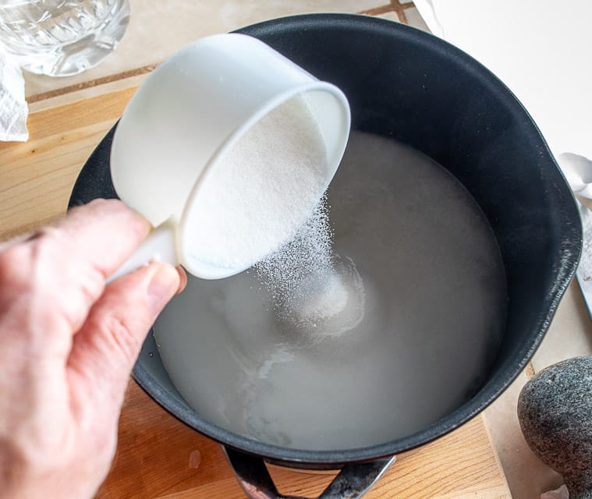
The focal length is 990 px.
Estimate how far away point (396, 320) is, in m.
0.499
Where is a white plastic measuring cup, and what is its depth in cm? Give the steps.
Pixel: (204, 134)
Edges: (113, 277), (284, 57)
Apparent size = sqrt((284 - 113)**2 + (277 - 57)**2) = 279 px
True size ~ 10.5 cm
Distance = focal length * true size / apparent size = 990 * 10.5 / 279 = 37.3 cm
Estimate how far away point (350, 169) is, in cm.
53.9
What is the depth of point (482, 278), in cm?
50.1
